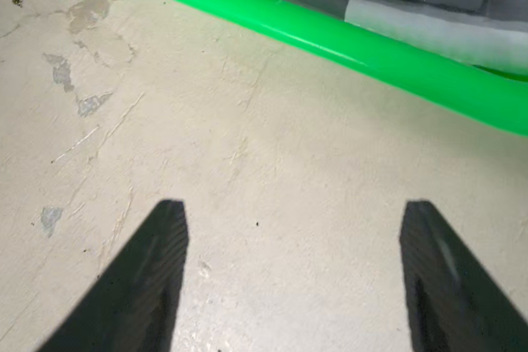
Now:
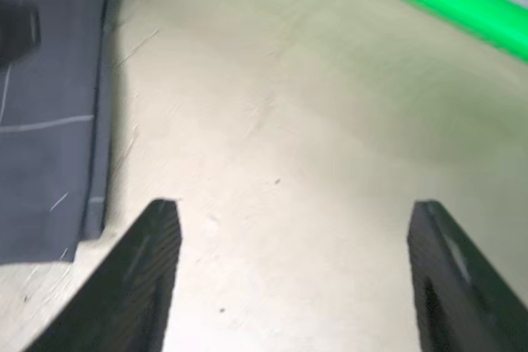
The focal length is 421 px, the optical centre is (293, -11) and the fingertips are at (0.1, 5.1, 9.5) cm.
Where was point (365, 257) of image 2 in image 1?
[342, 287]
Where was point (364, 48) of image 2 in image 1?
[325, 83]
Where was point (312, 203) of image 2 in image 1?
[290, 240]
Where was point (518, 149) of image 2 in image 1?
[479, 162]
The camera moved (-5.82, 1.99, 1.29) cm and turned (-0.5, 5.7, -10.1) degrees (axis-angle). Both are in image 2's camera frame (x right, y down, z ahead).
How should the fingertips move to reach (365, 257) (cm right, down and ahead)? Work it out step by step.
In image 1: (342, 287)
Lens distortion: small
Corrected for the turn = (342, 287) rotated by (0.5, -5.7, 10.1) degrees = (248, 282)
Disparity in x = 248 − 365 = -117 px
Pixels from centre = 248 − 293 = -45 px
Depth = (focal length × move right − pixels from centre × move ahead) ÷ disparity = (421 × (-5.82) − (-45) × 1.29) ÷ (-117) = (-2450.22 − (-58.05)) ÷ (-117) = -2392.17 ÷ (-117) = 20.4 cm
Right of the camera ≈ 3.5 cm
Down from the camera ≈ 12.1 cm
Offset = (right, down, depth) − fingertips = (3.5, 12.1, 20.4) − (0.1, 5.1, 9.5) = (3.4, 7.0, 10.9) cm
Between the fingers? no
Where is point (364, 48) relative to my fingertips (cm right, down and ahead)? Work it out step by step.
In image 1: (325, 83)
Lens distortion: small
Corrected for the turn = (325, 83) rotated by (0.5, -5.7, 10.1) degrees = (267, 80)
Disparity in x = 267 − 364 = -97 px
Pixels from centre = 267 − 293 = -26 px
Depth = (focal length × move right − pixels from centre × move ahead) ÷ disparity = (421 × (-5.82) − (-26) × 1.29) ÷ (-97) = (-2450.22 − (-33.54)) ÷ (-97) = -2416.68 ÷ (-97) = 24.9 cm
Right of the camera ≈ 4.2 cm
Down from the camera ≈ 3.3 cm
Offset = (right, down, depth) − fingertips = (4.2, 3.3, 24.9) − (0.1, 5.1, 9.5) = (4.1, -1.8, 15.4) cm
Between the fingers? no
